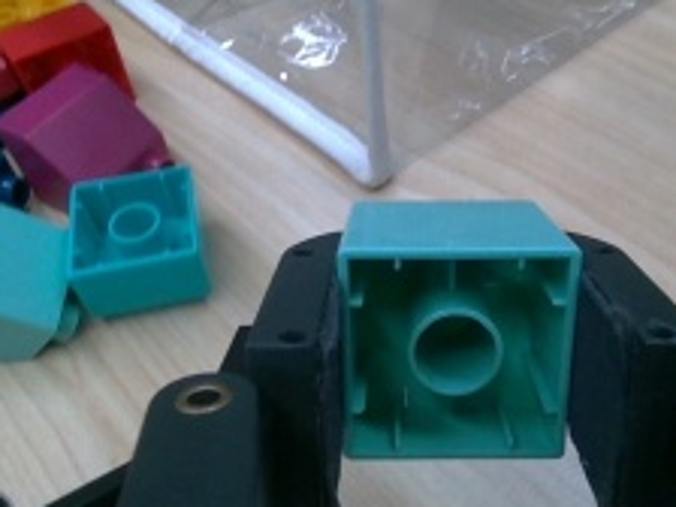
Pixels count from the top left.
pixel (101,209) distance from viewpoint	18.2 cm.
pixel (203,339) distance from viewpoint	17.6 cm.
pixel (152,366) distance from viewpoint	17.2 cm.
pixel (659,86) distance from viewpoint	23.0 cm.
pixel (104,173) distance from viewpoint	19.1 cm.
pixel (526,194) distance from viewpoint	20.1 cm.
pixel (475,230) distance from lens	9.1 cm.
